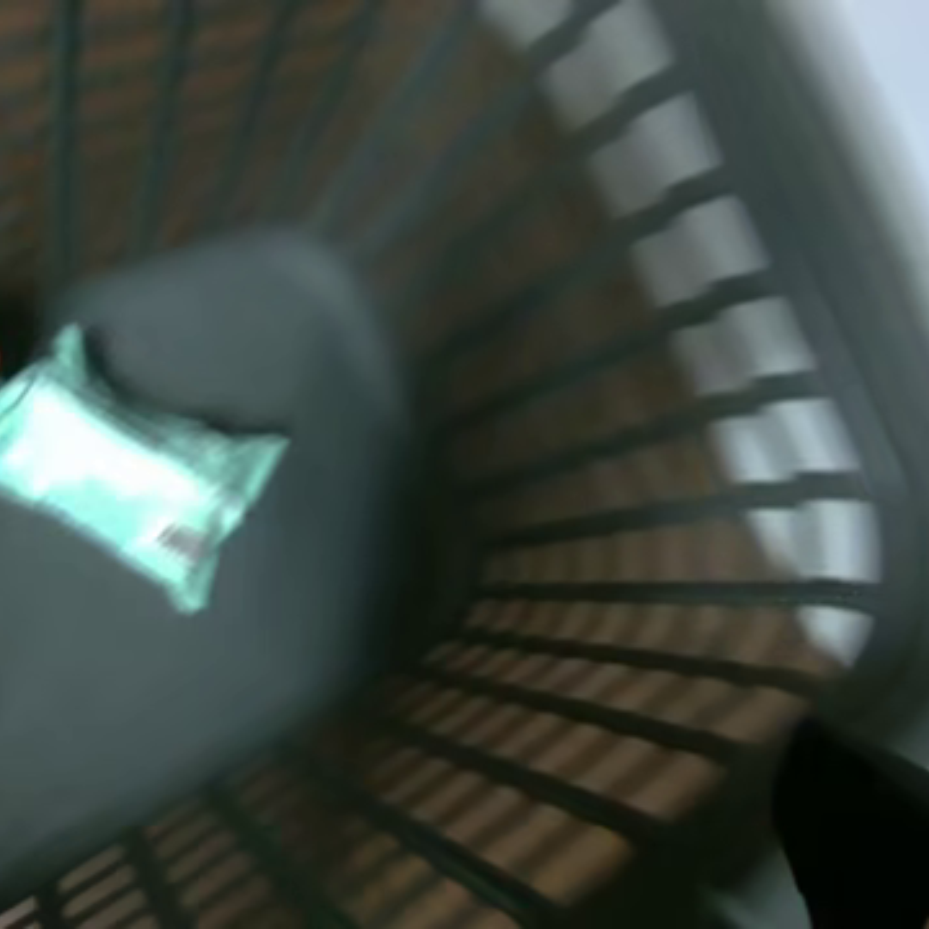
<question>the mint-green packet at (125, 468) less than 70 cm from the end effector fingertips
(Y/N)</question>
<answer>Y</answer>
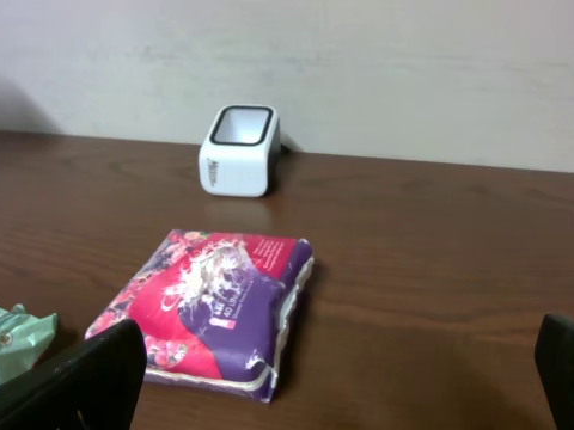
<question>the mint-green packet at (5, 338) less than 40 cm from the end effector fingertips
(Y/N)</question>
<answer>Y</answer>
